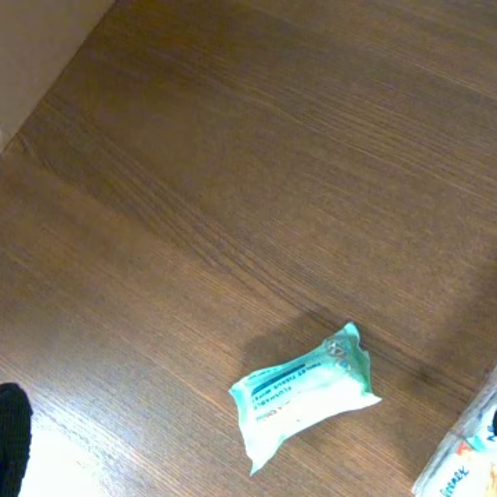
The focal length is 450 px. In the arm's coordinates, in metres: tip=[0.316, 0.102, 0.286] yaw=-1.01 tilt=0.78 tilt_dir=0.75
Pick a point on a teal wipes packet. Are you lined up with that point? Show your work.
Teal wipes packet: pixel (301, 401)
Where the gripper would land if lowered straight down: (339, 397)
Error right in the image: about -0.028 m
Error up in the image: about -0.004 m
Image right, in the arm's axes = (cos(yaw), sin(yaw)) = (cos(-1.01), sin(-1.01)) = (0.532, -0.847)
Image up, in the arm's axes = (-sin(yaw), cos(yaw)) = (0.847, 0.532)
Move = error right * image right + error up * image up = -0.028 * (0.532, -0.847) + (-0.004) * (0.847, 0.532) = (-0.018, 0.022) m
Goal = tip + move = (0.316, 0.102) + (-0.018, 0.022) = (0.298, 0.124) m
Distance to move = sqrt((-0.018)^2 + 0.022^2) = 0.028 m
Lined up (within 0.02 m)? 0.028 >= 0.02, so no
